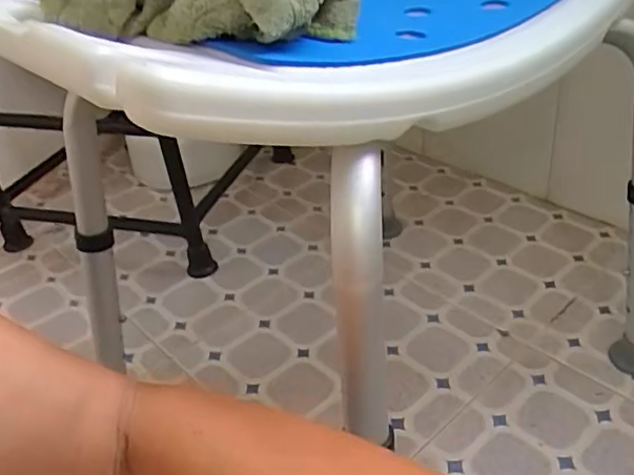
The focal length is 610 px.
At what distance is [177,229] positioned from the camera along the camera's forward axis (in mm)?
857

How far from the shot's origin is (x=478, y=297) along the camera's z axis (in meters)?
0.783

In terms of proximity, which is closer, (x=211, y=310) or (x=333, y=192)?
(x=333, y=192)

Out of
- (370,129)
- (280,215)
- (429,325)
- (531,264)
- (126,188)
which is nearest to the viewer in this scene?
(370,129)

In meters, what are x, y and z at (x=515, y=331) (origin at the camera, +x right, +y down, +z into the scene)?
(0.238, 0.112, 0.718)

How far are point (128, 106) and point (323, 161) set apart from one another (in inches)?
34.99

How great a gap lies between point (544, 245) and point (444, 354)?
0.926 feet

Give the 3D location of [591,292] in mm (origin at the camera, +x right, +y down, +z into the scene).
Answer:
(358, 72, 775)

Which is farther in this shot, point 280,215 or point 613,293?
point 280,215

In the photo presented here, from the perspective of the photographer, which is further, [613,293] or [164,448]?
[613,293]

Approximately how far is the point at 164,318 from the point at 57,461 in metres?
0.586

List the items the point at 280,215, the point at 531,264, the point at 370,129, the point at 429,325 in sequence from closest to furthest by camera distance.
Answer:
the point at 370,129, the point at 429,325, the point at 531,264, the point at 280,215

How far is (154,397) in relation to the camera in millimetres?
282

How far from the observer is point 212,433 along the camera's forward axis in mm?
257

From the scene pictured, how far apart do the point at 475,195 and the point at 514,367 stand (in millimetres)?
394

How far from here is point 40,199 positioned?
1173 millimetres

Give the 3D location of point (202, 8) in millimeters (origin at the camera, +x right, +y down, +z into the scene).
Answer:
(-55, -111, 298)

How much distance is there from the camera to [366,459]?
24.4cm

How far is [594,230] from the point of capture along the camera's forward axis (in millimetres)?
888

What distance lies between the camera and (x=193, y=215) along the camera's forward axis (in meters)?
0.846

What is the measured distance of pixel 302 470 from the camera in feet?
0.796

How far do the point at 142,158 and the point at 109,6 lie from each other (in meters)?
0.941

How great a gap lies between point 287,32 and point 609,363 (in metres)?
0.556
